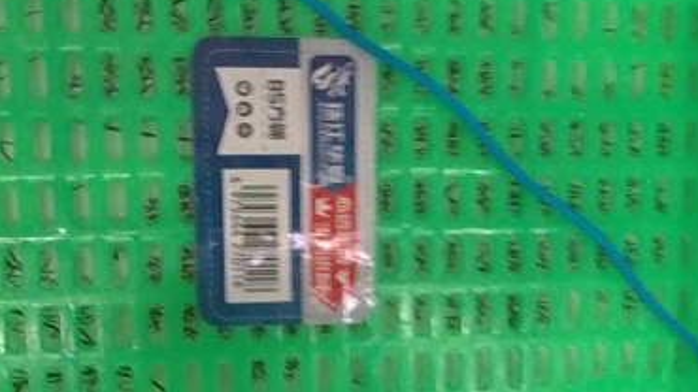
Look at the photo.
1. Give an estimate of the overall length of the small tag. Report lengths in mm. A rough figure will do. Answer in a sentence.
Based on the photo, the length of the small tag is estimated at 54 mm.
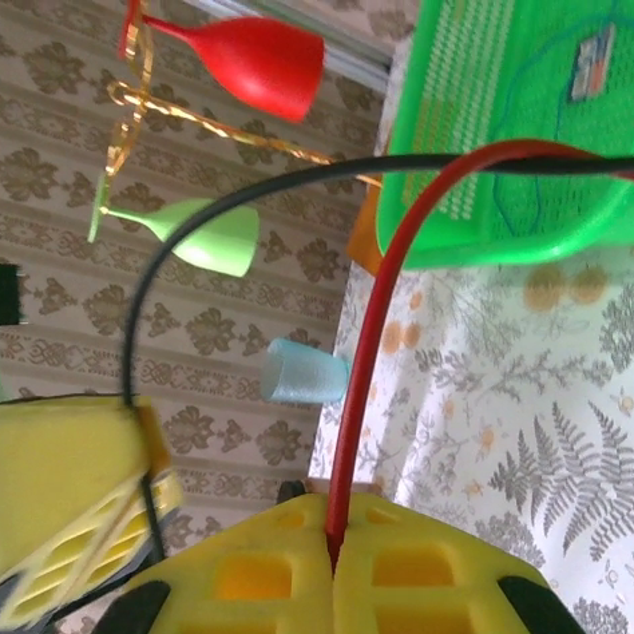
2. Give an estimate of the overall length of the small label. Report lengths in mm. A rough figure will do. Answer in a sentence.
Based on the photo, the length of the small label is estimated at 54 mm.
